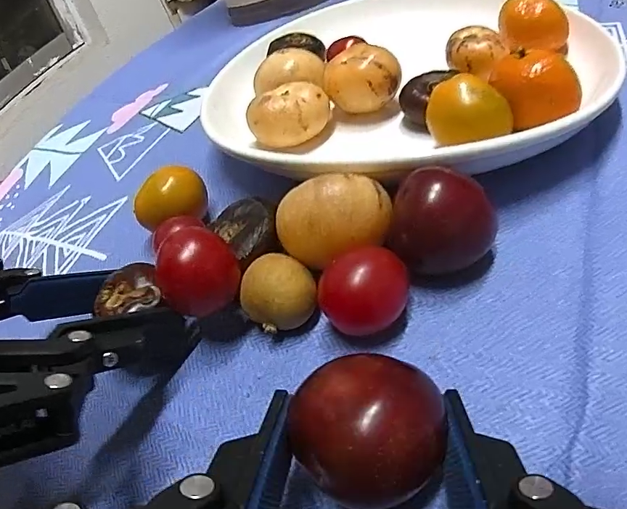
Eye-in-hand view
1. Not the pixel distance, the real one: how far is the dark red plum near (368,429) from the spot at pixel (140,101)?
~45 cm.
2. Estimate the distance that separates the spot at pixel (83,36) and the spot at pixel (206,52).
~116 cm.
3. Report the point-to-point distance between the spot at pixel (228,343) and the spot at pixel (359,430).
~9 cm.
